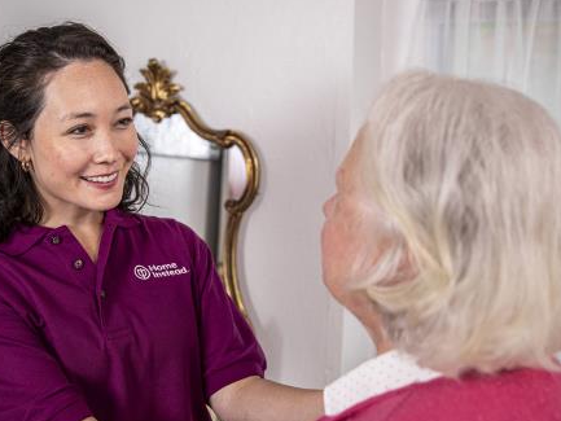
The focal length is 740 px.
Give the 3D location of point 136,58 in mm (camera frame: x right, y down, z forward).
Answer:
(-432, -455, 2217)

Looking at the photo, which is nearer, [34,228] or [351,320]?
[34,228]

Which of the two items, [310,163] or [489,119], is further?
[310,163]

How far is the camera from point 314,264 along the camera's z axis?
2086 mm

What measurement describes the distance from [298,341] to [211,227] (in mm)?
414

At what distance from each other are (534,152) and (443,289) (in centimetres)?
17

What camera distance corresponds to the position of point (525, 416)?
2.60 ft

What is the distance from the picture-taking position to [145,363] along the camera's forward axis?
1327 millimetres

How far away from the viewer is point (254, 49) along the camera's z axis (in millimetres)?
2070

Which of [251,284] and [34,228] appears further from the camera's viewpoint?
[251,284]

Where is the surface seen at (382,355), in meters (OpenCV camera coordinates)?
(0.12, 0.17, 0.90)

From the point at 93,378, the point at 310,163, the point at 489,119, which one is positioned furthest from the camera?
the point at 310,163

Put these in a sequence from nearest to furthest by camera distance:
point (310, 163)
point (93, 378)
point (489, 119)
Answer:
point (489, 119) < point (93, 378) < point (310, 163)

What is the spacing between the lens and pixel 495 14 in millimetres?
2132

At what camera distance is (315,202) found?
2.06 m

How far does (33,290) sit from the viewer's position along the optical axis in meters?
1.25

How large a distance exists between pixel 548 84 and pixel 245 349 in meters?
1.21

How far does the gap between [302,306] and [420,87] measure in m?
1.33

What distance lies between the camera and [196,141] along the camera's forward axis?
7.03ft

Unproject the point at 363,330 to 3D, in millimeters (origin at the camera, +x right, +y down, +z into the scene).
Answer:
(252, 367, 2276)

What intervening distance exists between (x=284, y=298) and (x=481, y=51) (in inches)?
35.7

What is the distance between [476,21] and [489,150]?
1466 millimetres

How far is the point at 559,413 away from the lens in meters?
0.82
